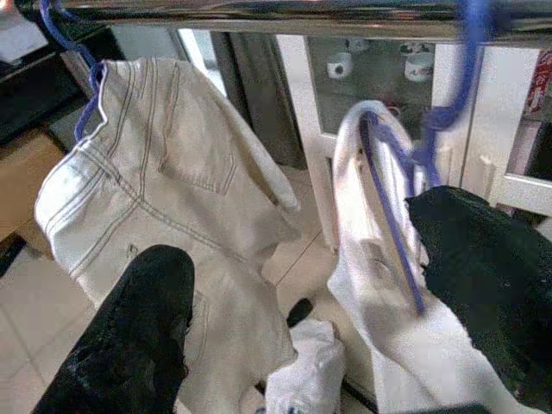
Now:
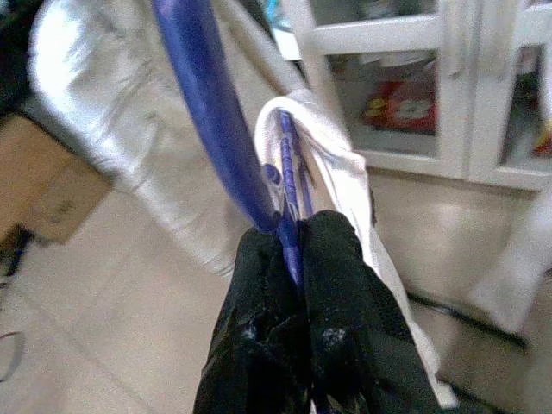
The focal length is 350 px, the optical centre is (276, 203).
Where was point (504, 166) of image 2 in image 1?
hidden
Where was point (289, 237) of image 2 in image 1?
on the gripper
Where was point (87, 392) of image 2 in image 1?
out of view
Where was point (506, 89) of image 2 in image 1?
hidden
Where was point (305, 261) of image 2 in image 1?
on the gripper
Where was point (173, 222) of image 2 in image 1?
hidden
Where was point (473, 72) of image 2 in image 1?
hidden
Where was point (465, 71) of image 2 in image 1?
hidden
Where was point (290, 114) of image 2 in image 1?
moved
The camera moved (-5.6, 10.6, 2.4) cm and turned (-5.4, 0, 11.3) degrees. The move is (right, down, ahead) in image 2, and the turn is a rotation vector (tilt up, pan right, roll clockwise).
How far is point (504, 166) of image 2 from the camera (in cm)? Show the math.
In image 1: hidden, so can't triangulate
Depth ≈ 78.3 cm
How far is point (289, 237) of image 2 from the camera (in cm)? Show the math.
In image 1: it moves with the camera, so can't triangulate
Depth ≈ 7.8 cm
